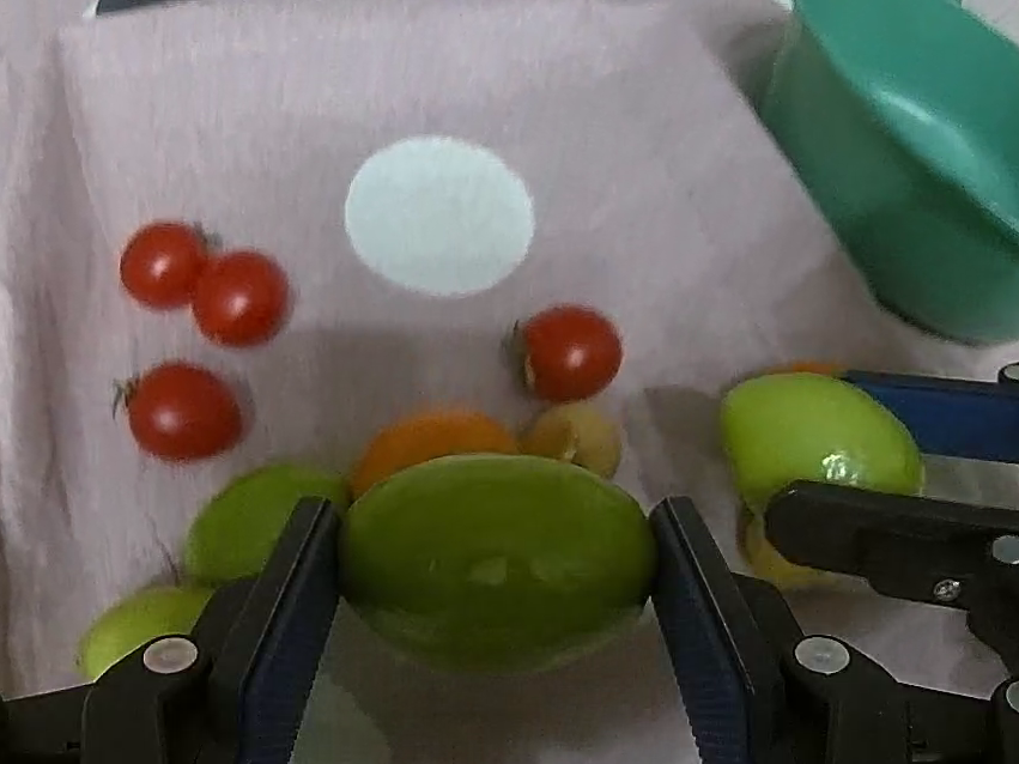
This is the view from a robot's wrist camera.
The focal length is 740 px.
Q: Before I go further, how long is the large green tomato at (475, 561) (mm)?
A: About 47 millimetres.
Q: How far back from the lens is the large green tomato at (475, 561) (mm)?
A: Close to 99 millimetres.
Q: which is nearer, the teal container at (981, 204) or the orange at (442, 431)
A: The orange.
